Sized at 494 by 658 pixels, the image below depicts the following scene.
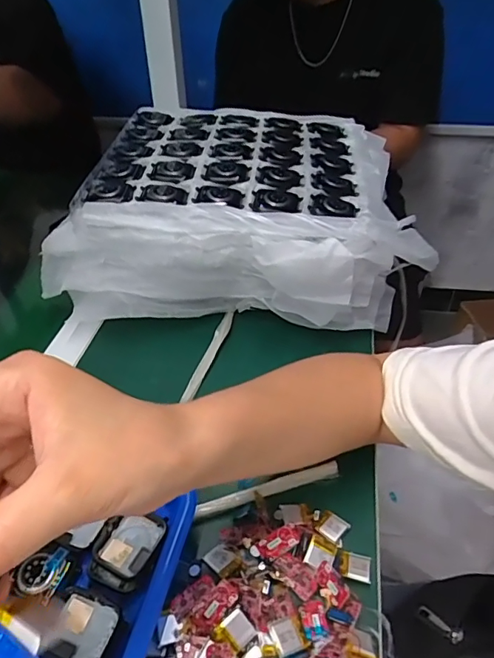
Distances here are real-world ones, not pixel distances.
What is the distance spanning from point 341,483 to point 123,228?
0.288 m

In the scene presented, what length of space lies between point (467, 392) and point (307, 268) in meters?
0.181

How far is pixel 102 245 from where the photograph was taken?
0.452 meters

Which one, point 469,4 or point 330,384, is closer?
point 330,384

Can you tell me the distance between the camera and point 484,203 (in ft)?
3.847

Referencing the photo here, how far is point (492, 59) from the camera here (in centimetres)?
75.0

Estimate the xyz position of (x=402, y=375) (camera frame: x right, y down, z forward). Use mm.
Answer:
(108, 33, 335)

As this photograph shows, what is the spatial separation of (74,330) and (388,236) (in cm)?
31.7

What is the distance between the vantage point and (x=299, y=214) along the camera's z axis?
0.426 m

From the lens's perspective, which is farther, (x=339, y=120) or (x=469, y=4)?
(x=469, y=4)

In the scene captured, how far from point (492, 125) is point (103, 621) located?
101.9 centimetres

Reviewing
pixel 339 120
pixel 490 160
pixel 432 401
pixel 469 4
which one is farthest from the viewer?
pixel 490 160

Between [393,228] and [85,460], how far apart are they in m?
0.362

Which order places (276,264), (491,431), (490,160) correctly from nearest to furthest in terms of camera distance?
(491,431), (276,264), (490,160)

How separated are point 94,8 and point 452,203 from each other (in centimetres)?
88.2

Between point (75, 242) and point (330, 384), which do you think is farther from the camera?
point (75, 242)

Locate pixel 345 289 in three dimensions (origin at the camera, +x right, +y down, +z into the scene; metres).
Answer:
(0.089, -0.036, 0.434)

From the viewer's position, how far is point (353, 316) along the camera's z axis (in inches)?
19.16

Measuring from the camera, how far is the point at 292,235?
1.386 ft

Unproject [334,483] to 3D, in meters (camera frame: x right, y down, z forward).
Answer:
(0.069, 0.122, 0.377)

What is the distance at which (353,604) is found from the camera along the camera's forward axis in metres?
0.295

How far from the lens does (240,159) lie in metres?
0.486

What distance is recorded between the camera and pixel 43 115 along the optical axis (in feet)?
2.922
